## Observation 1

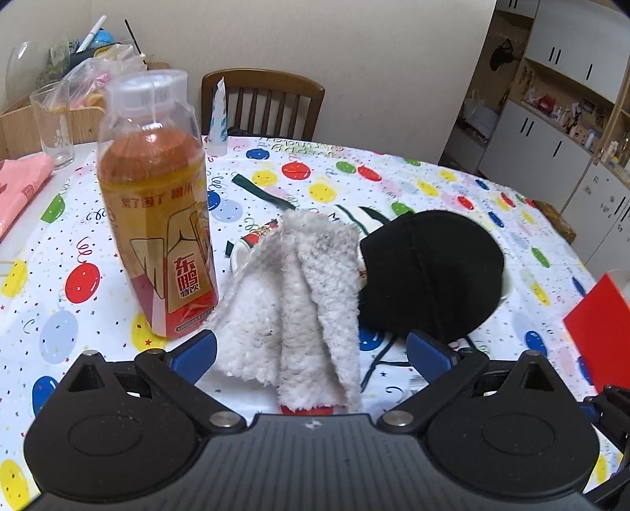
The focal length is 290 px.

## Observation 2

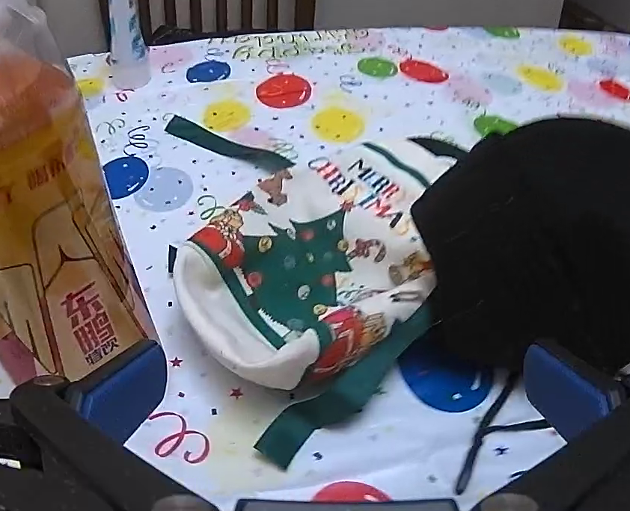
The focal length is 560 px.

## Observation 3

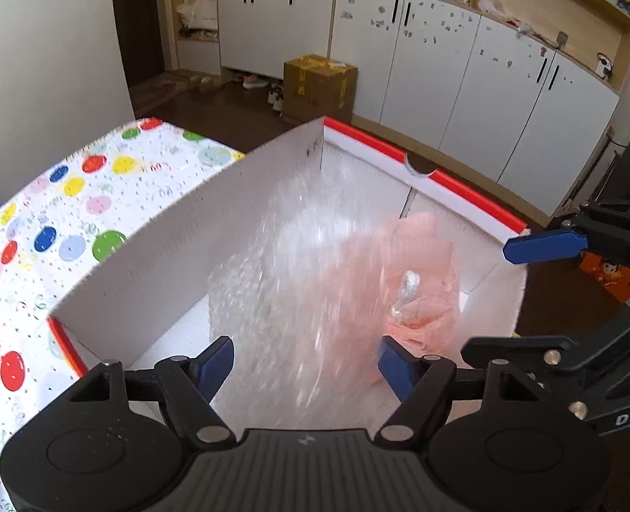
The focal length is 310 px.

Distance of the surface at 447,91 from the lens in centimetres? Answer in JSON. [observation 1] {"result_cm": 107.4}
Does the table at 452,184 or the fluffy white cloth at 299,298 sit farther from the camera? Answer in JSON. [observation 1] {"result": "table"}
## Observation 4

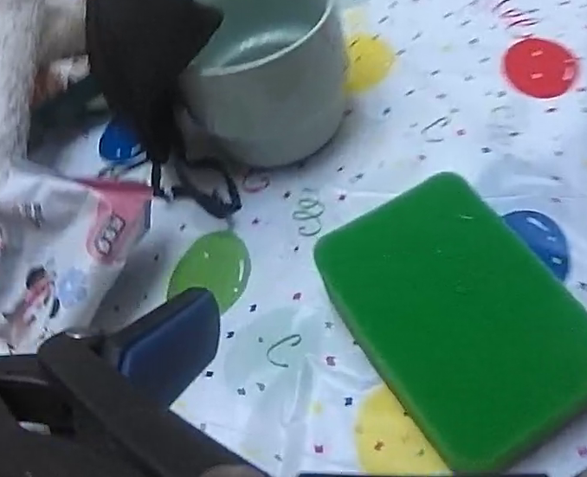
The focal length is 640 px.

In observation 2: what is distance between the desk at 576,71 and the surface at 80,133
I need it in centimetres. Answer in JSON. {"result_cm": 48.4}
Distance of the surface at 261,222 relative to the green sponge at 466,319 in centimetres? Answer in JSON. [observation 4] {"result_cm": 12.0}
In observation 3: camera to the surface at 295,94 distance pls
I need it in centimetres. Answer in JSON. {"result_cm": 165.9}
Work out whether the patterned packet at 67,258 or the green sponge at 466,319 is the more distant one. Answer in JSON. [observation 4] {"result": "patterned packet"}
